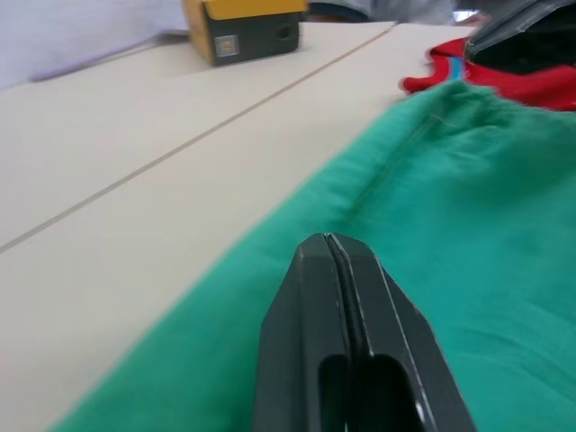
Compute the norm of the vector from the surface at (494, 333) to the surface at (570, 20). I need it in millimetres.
138 mm

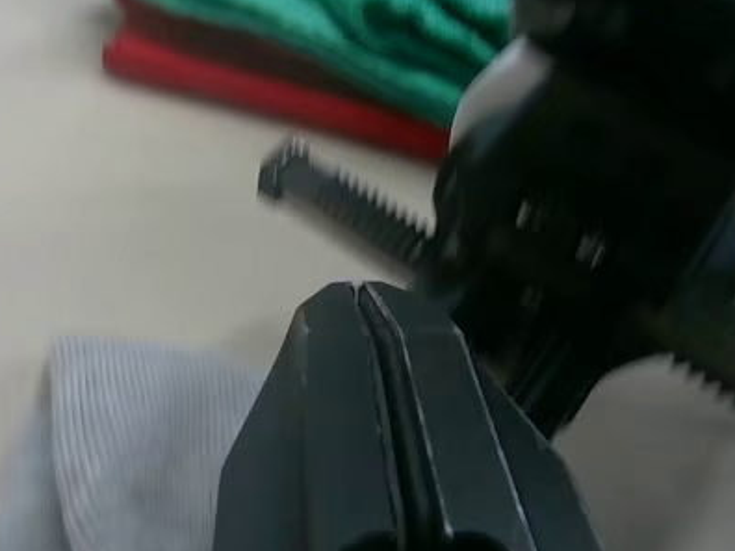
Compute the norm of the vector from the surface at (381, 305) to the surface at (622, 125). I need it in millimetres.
53 mm

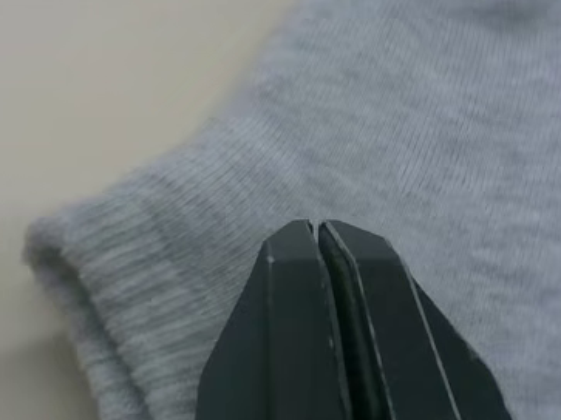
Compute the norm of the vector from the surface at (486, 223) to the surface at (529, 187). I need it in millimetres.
14 mm

